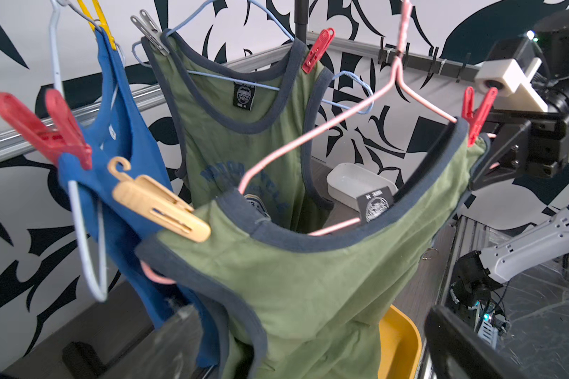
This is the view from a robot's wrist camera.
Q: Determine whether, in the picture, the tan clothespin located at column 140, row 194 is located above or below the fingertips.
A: above
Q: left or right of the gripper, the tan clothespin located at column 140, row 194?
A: left
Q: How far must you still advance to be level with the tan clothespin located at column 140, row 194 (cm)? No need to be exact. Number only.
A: 6
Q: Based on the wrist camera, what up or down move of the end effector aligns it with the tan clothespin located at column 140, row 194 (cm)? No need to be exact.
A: 2 up
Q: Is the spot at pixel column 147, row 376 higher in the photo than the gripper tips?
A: no
